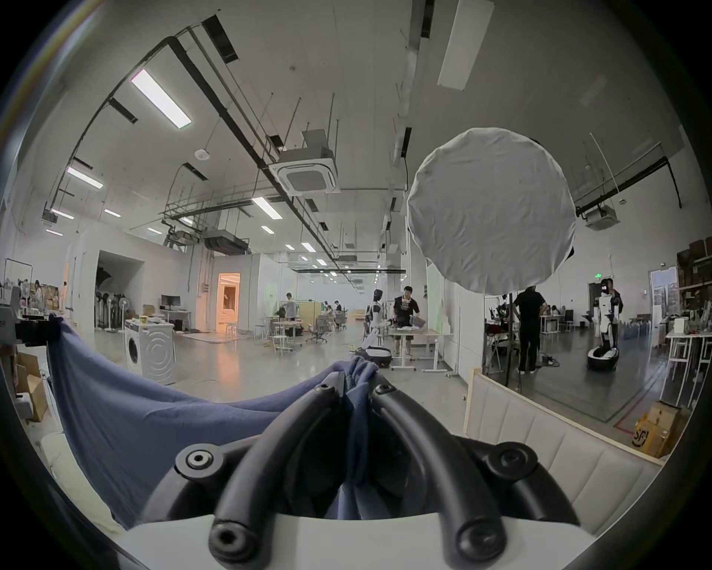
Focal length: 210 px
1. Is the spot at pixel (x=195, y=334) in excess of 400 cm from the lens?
yes
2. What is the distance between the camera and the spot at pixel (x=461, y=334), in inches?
Maybe 119.9 in.
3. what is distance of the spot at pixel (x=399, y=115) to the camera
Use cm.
The spot at pixel (x=399, y=115) sits about 272.3 cm away.
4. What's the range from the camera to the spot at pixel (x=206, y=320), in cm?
Close to 640.3 cm.
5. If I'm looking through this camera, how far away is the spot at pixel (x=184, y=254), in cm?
It's about 623.1 cm away.
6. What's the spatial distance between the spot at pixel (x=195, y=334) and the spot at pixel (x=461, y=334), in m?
Best guess: 7.525 m.
